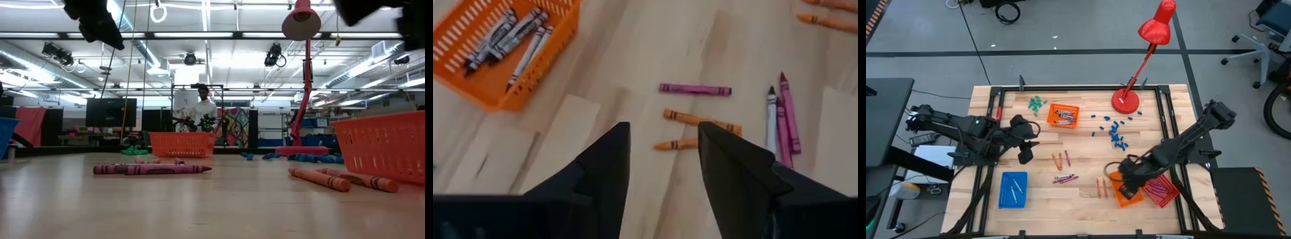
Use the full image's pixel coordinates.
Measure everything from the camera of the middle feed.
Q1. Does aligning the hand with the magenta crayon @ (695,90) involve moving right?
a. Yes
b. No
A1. a.

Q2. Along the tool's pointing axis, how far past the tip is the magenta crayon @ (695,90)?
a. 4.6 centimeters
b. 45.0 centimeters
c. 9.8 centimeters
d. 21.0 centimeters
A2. d.

